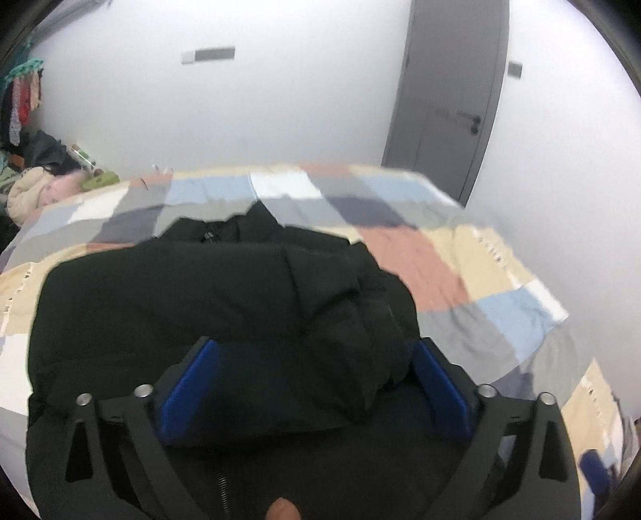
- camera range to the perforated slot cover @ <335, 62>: Can't see any perforated slot cover.
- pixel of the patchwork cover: <420, 260>
